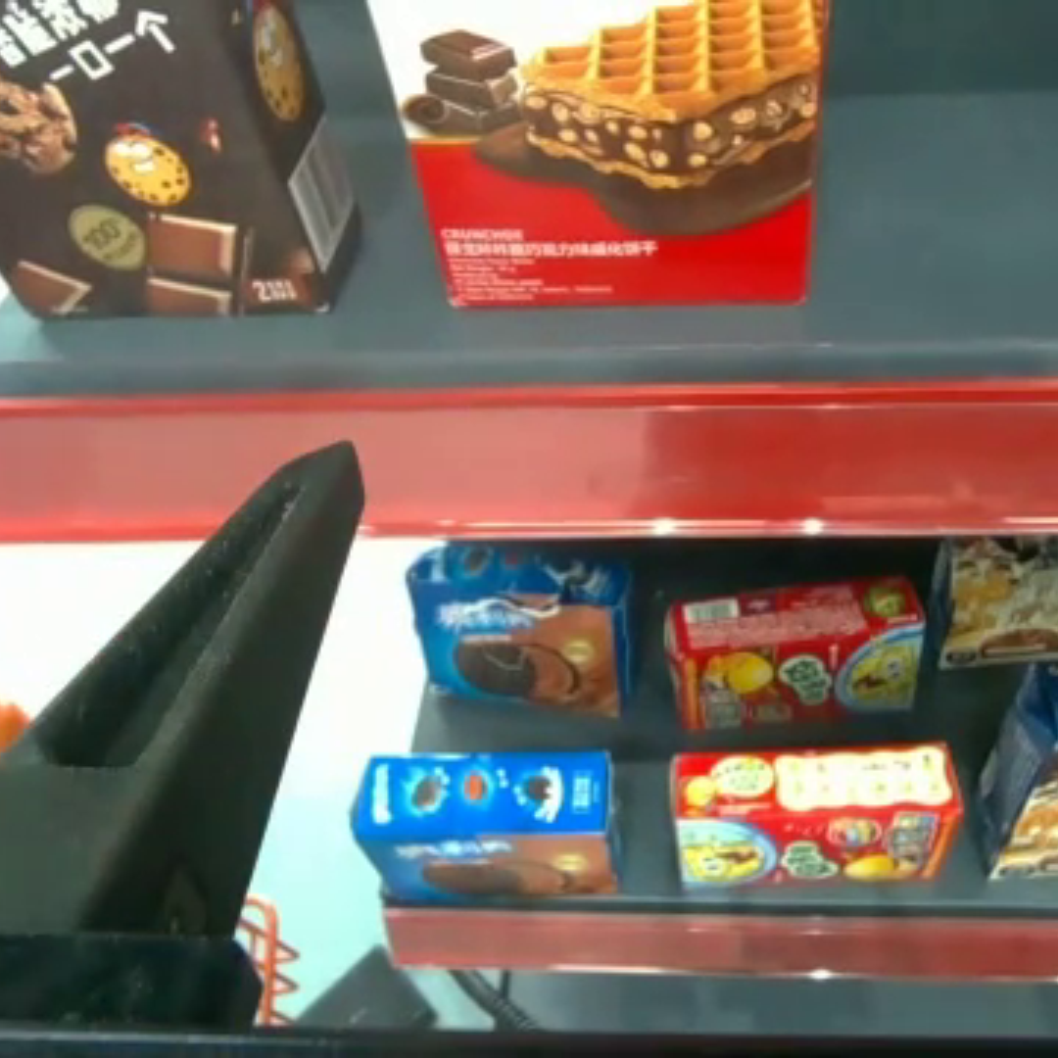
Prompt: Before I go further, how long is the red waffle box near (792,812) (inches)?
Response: 5.7 inches.

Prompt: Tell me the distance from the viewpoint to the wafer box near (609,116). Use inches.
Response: 8.6 inches.

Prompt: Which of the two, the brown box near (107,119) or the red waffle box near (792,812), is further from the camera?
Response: The red waffle box.

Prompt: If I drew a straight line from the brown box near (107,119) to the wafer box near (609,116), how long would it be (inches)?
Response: 4.6 inches.

